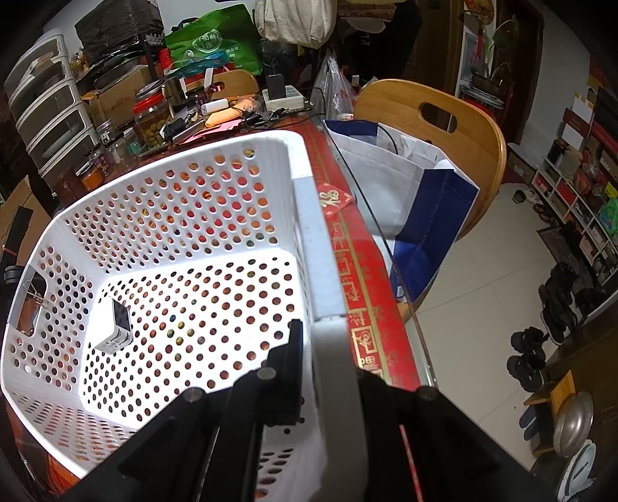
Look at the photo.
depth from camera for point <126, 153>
17.8 inches
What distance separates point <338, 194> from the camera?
11.9 inches
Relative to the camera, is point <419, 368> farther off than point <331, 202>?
no
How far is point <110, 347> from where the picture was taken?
6.7 inches
